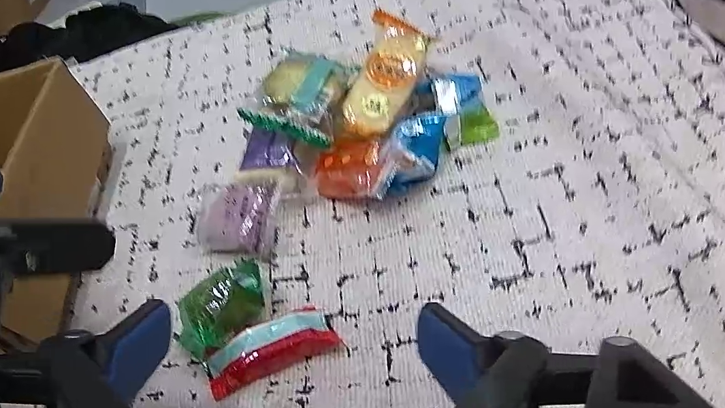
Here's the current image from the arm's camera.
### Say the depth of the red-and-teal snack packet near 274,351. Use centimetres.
24.6 cm

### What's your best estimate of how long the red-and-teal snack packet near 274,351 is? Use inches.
2.7 in

